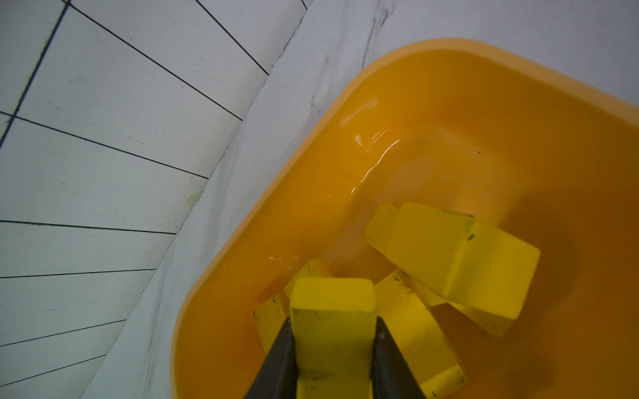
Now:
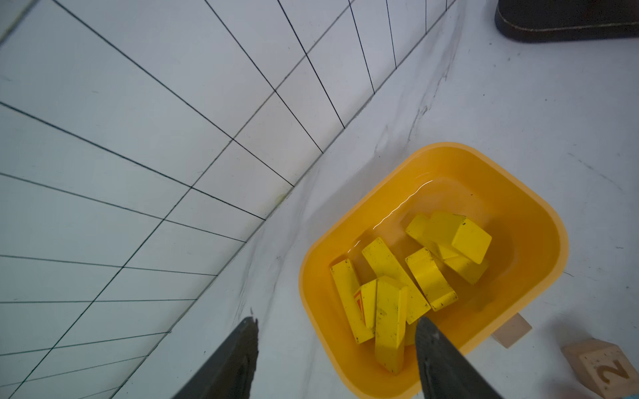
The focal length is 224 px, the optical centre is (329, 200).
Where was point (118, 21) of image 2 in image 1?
out of view
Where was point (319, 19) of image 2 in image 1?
out of view
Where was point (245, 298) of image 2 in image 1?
[155, 357]
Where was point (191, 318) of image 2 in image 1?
[97, 384]
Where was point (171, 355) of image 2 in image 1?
out of view
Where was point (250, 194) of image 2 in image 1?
[132, 204]
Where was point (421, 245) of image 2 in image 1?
[393, 265]
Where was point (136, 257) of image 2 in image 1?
out of view
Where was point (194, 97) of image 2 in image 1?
out of view
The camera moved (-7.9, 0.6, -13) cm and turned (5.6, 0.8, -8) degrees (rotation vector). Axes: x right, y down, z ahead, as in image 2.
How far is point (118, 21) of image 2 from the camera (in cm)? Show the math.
Same point in image 1: out of view, so can't triangulate
Depth by eye ≈ 17.1 cm
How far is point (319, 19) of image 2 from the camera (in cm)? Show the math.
Same point in image 1: out of view, so can't triangulate
Depth by eye ≈ 26.9 cm
